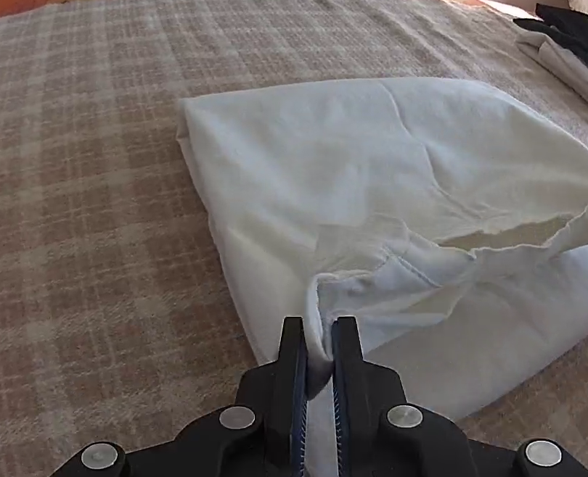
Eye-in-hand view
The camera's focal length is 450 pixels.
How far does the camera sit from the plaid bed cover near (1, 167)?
20.9 cm from the camera.

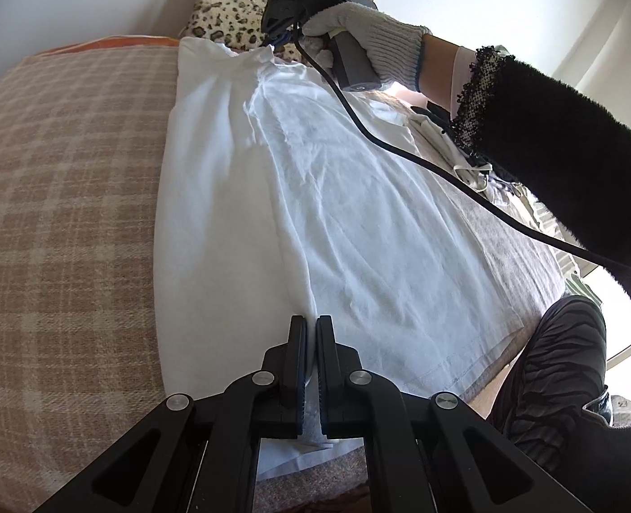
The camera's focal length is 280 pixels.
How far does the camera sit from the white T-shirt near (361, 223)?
20.5 cm from the camera.

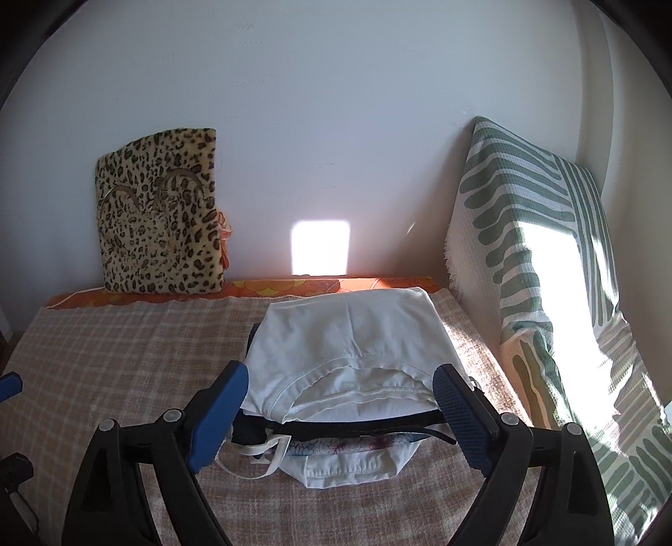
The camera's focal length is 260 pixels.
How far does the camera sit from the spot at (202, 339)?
39.8 cm from the camera.

